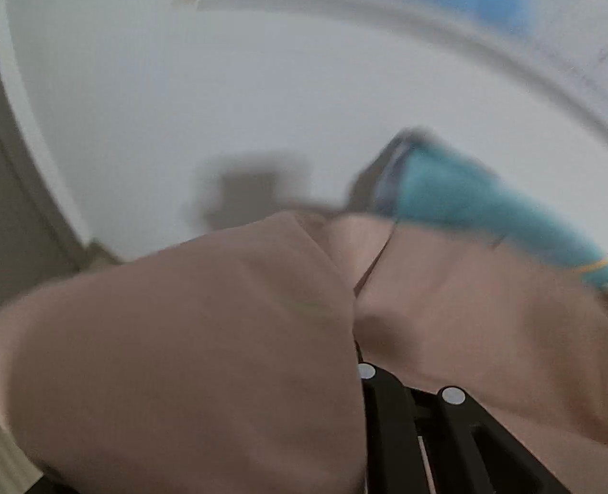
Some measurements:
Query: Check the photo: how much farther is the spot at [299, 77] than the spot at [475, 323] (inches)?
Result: 3.2 inches
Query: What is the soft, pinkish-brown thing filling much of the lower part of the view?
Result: A piece of fabric
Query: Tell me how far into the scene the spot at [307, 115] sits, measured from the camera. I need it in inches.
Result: 10.1 inches
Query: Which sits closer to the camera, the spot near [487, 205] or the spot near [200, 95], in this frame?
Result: the spot near [487, 205]
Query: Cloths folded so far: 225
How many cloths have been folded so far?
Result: So far, 225 cloths have been folded.
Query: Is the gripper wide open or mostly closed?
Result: Mostly closed
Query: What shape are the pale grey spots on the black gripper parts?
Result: The pale grey spots are round.
